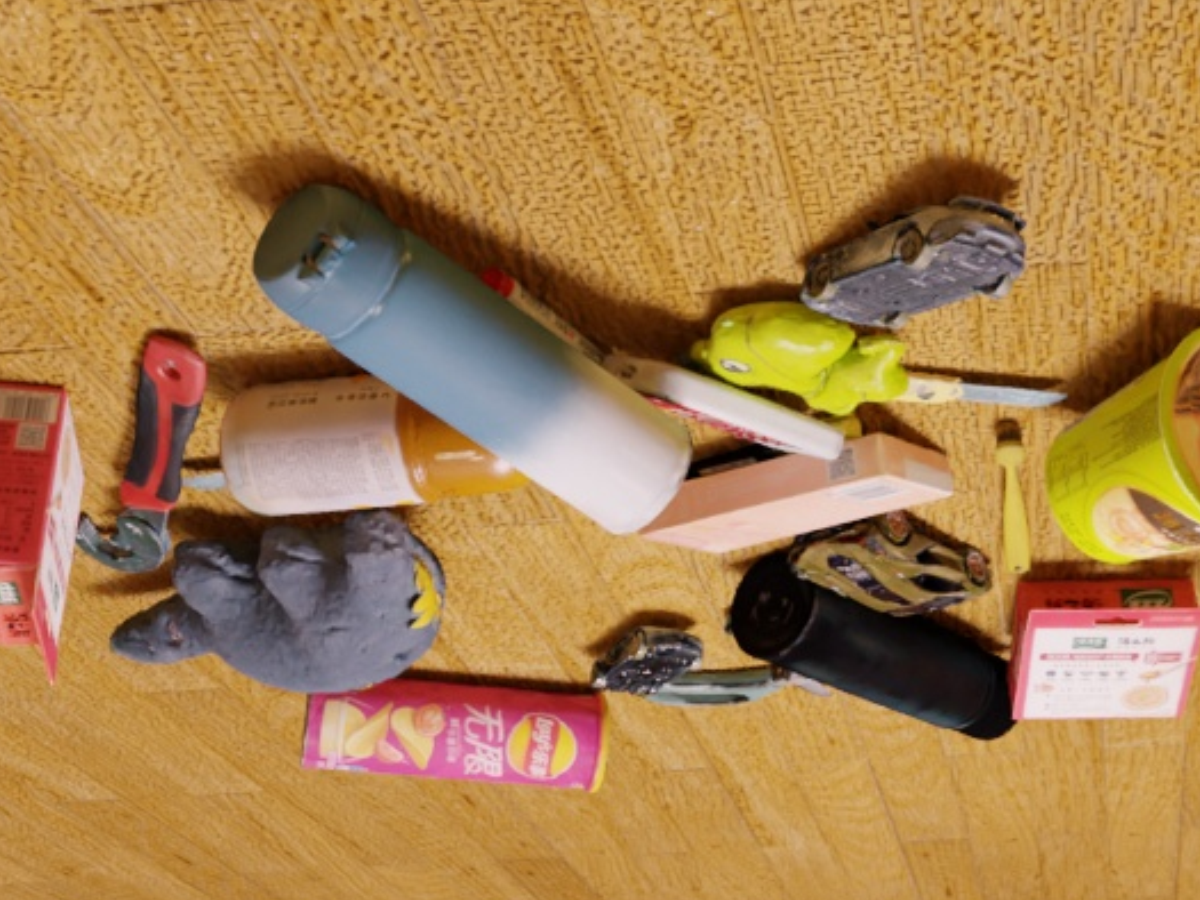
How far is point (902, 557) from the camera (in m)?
1.242
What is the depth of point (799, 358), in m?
1.006
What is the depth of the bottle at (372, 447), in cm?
106.2
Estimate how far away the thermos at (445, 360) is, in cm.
95.7
